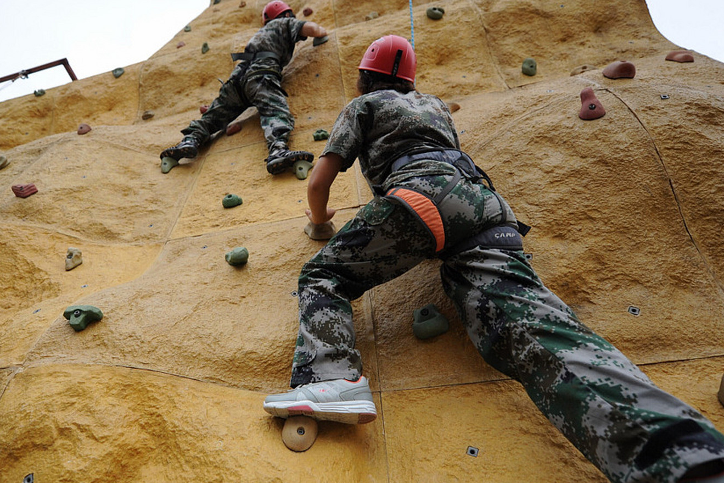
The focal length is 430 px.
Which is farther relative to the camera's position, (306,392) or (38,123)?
(38,123)

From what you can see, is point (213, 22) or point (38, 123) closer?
point (38, 123)

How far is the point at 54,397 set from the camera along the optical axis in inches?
48.5

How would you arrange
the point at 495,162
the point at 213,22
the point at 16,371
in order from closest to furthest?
the point at 16,371, the point at 495,162, the point at 213,22

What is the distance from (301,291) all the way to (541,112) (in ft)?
5.38

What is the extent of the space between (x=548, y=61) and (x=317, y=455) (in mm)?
3325

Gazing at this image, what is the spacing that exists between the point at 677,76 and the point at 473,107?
1015 mm

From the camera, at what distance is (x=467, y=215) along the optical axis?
56.4 inches

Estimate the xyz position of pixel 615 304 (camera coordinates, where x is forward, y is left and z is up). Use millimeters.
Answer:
(1679, -894, -234)

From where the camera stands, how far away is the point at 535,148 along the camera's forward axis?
85.1 inches

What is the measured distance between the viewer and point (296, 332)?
1596 mm

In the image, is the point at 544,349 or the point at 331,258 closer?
the point at 544,349

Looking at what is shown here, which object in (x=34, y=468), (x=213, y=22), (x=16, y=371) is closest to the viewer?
(x=34, y=468)

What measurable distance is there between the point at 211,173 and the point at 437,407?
2261 mm

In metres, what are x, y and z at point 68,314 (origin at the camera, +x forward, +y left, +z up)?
(1.51, 1.15, -0.28)

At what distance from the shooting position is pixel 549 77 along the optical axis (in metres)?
3.32

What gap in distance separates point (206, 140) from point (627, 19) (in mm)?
3296

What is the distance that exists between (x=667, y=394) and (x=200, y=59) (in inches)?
179

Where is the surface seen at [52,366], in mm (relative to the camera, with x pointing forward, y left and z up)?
(1341, 1094, -439)

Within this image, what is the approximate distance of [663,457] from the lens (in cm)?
94

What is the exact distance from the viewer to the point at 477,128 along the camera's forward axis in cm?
253

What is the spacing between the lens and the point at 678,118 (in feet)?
6.85

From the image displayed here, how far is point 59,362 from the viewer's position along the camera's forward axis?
1364mm
